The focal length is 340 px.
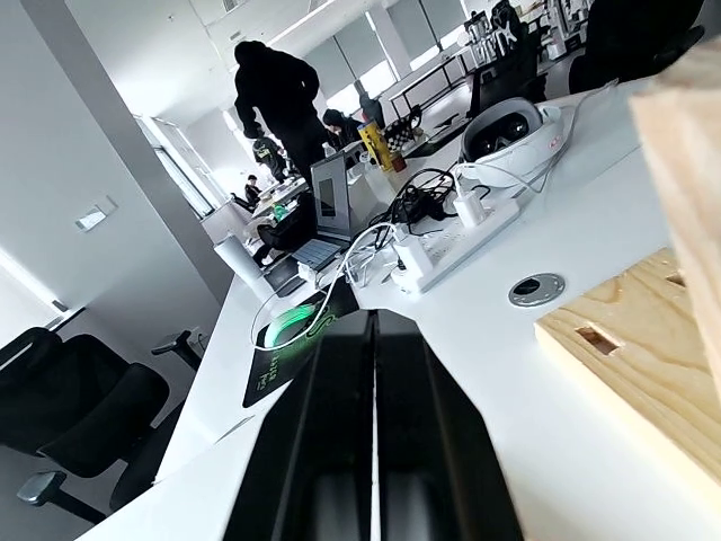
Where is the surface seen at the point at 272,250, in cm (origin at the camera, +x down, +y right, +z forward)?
(-16.5, -34.9, 123.2)

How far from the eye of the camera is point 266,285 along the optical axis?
1.060 m

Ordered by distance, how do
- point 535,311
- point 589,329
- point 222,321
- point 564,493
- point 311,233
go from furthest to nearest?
point 311,233 → point 222,321 → point 535,311 → point 589,329 → point 564,493

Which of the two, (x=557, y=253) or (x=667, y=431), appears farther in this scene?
(x=557, y=253)

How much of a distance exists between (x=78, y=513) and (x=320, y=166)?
128.4 centimetres

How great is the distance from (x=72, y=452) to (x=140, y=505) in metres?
1.068

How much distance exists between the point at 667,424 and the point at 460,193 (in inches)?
16.11

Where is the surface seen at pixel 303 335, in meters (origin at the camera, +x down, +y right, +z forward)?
(0.074, -0.123, 0.643)

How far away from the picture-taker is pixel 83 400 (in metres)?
1.400

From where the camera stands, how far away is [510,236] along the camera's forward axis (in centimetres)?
51.3

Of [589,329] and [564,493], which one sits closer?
[564,493]

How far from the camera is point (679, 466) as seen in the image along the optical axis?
19.0 cm

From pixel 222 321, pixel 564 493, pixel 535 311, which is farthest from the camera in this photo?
pixel 222 321

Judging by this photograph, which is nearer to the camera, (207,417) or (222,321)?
(207,417)

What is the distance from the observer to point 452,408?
0.208 ft

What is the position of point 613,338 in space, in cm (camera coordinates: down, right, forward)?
(3.2, 18.8, 26.3)

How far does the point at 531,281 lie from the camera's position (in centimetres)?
40.2

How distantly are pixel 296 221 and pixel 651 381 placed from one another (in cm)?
109.8

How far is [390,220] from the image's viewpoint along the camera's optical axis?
0.841m

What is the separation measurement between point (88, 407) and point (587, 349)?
1783 mm

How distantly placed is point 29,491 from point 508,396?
1.284m

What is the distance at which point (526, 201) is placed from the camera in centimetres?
57.1

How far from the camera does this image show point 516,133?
2.545 ft
